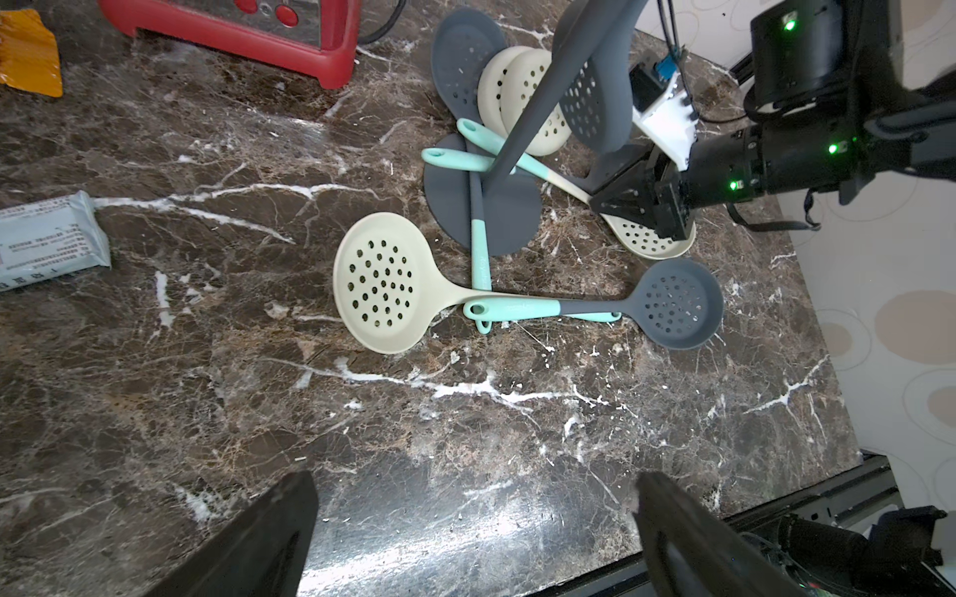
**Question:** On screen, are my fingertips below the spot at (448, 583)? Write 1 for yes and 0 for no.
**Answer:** 0

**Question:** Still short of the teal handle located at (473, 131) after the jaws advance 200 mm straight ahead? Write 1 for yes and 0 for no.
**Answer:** 1

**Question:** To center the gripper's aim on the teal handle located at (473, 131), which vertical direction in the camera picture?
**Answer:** Up

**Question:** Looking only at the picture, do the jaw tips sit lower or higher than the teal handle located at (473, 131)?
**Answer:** Lower

